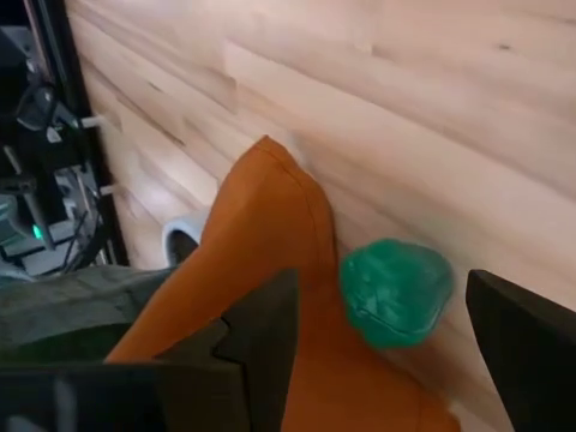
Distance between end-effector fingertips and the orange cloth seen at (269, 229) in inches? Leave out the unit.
4.3
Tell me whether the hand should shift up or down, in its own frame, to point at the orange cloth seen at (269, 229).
down
